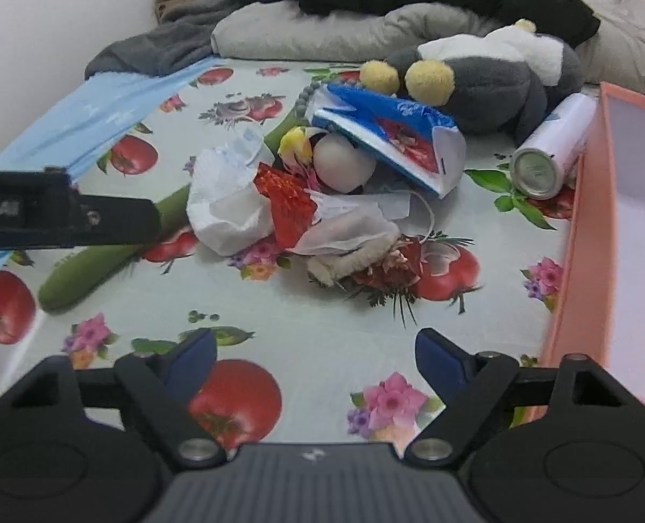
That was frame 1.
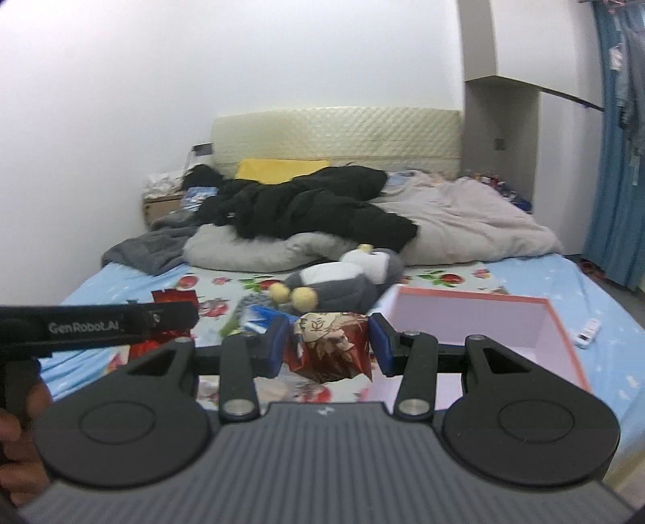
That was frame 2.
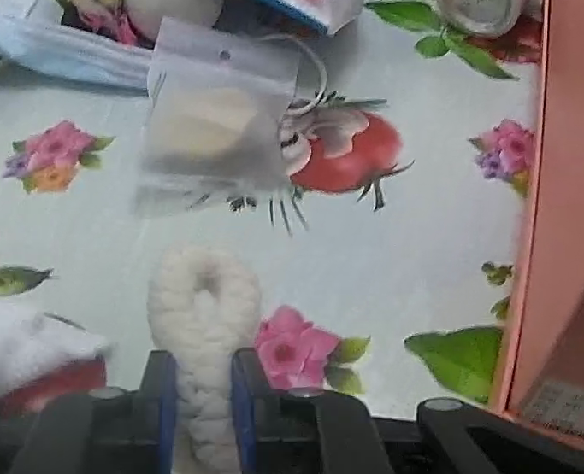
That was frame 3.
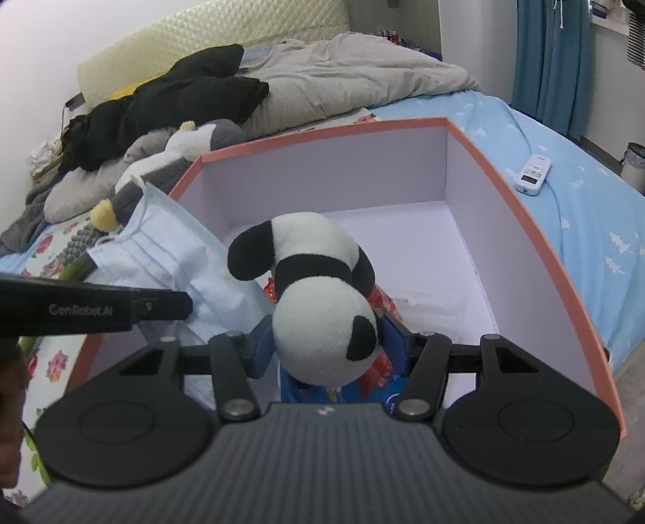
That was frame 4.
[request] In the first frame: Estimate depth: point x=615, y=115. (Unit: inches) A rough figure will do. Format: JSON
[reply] {"answer_in": 12}
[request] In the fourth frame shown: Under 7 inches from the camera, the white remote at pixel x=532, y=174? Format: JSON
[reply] {"answer": false}
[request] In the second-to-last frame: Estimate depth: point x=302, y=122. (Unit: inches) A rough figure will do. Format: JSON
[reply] {"answer_in": 13}
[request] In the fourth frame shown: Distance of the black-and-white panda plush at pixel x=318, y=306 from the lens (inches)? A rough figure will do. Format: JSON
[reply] {"answer_in": 5}
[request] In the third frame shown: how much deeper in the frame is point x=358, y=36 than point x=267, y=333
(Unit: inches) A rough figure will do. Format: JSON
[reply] {"answer_in": 5}
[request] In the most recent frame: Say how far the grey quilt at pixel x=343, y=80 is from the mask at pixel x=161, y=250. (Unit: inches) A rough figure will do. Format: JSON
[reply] {"answer_in": 25}
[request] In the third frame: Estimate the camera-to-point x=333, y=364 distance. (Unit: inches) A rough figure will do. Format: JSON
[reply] {"answer_in": 10}
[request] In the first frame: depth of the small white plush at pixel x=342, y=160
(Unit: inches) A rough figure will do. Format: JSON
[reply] {"answer_in": 14}
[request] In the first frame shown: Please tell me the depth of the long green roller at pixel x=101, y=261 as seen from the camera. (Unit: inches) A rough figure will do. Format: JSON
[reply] {"answer_in": 13}
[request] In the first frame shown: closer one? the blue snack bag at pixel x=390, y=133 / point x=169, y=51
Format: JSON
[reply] {"answer": "blue snack bag at pixel x=390, y=133"}
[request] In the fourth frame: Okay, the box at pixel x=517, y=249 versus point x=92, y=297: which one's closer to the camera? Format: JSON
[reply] {"answer": "point x=92, y=297"}
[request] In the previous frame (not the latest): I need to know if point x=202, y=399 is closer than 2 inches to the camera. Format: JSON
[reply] {"answer": false}
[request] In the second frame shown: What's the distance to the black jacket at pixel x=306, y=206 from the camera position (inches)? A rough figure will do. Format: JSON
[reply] {"answer_in": 35}
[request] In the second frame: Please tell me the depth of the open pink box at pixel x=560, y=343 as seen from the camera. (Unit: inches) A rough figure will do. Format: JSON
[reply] {"answer_in": 14}
